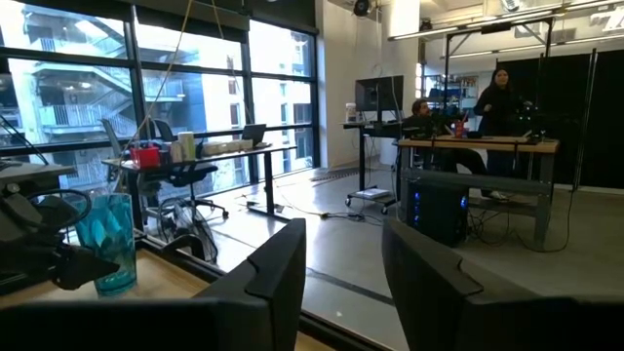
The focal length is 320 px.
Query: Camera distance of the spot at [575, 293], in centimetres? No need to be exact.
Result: ~191 cm
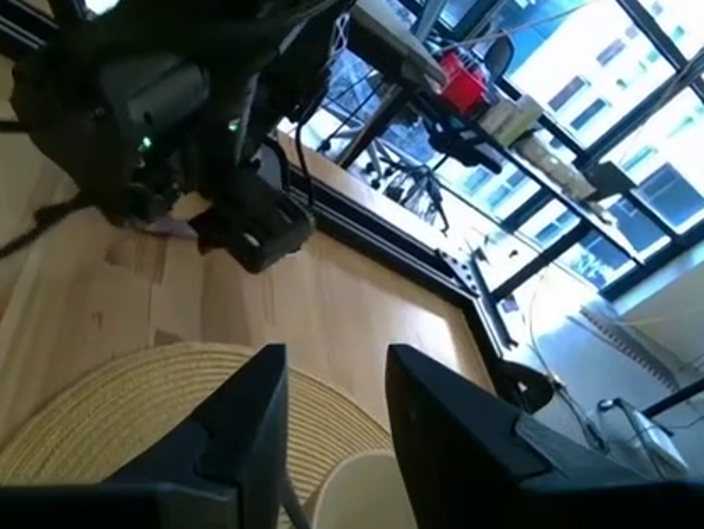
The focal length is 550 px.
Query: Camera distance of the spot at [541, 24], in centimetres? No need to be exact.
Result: ~377 cm
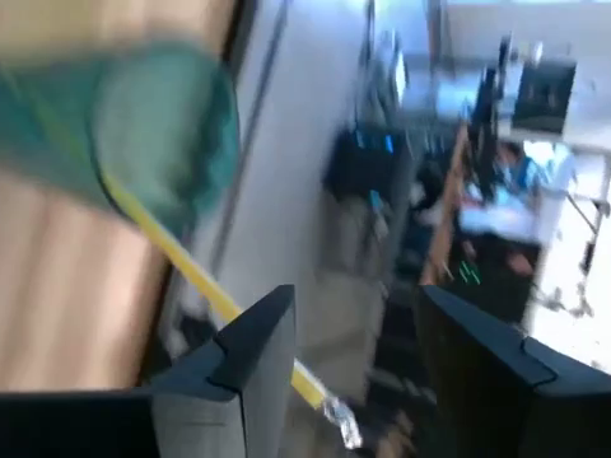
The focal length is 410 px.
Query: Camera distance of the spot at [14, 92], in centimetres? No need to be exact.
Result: ~19 cm
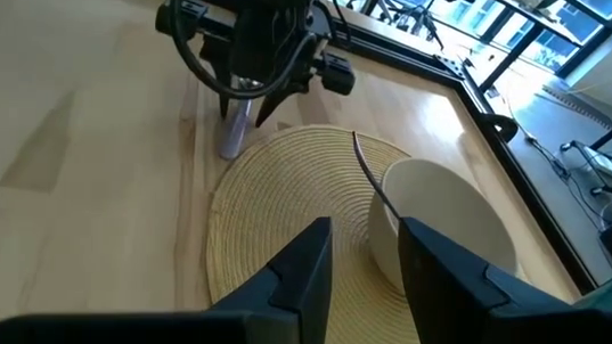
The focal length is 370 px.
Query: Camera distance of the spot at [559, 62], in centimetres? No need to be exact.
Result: ~454 cm
